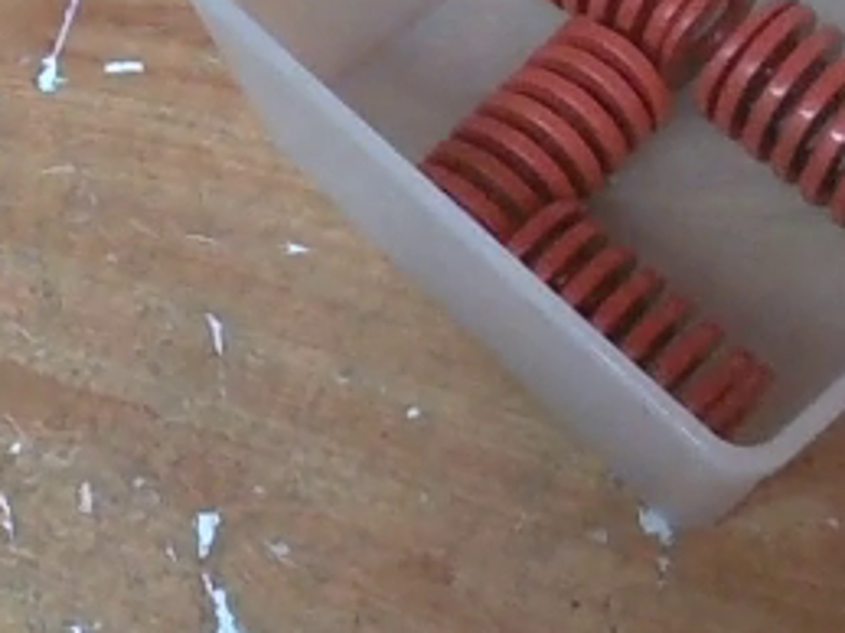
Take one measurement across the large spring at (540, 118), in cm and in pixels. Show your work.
Real size ~ 2.9 cm
Endpoints: (504, 81), (601, 182)
Size in the image = sqrt((601 - 504)**2 + (182 - 81)**2) = 140 px
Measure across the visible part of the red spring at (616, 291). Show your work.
Real size ~ 5.3 cm
Endpoints: (532, 218), (751, 409)
Size in the image = sqrt((751 - 532)**2 + (409 - 218)**2) = 291 px
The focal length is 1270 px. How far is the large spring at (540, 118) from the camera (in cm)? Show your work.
Depth = focal length * real size / size in the image = 1270 * 2.9 / 140 = 26.3 cm
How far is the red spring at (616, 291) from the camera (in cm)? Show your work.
Depth = focal length * real size / size in the image = 1270 * 5.3 / 291 = 23.1 cm
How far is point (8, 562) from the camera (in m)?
0.266
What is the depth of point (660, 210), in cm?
26.7
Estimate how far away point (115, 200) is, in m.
0.296
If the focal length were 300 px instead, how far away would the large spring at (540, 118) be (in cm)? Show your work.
Depth = focal length * real size / size in the image = 300 * 2.9 / 140 = 6.2 cm
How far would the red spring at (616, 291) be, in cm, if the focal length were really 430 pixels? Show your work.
Depth = focal length * real size / size in the image = 430 * 5.3 / 291 = 7.8 cm
